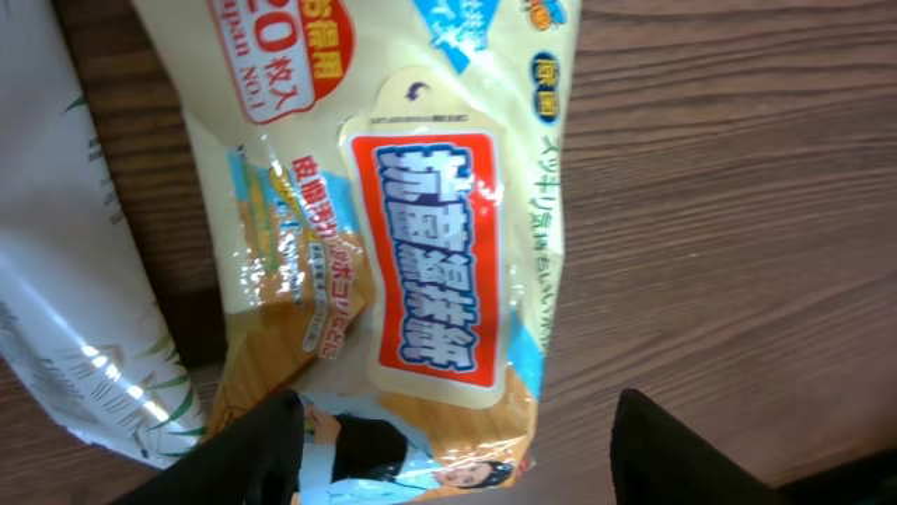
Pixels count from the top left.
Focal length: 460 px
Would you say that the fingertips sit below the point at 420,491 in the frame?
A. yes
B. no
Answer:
B.
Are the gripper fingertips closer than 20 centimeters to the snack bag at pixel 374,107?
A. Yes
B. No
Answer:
A.
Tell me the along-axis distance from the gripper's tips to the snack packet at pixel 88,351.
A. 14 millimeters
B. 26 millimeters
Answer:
B.
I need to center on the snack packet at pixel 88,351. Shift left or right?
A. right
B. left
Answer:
B.
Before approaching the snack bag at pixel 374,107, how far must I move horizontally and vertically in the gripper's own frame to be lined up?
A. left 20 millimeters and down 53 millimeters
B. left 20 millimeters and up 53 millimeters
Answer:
B.
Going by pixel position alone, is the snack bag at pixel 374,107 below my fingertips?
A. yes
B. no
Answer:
B.
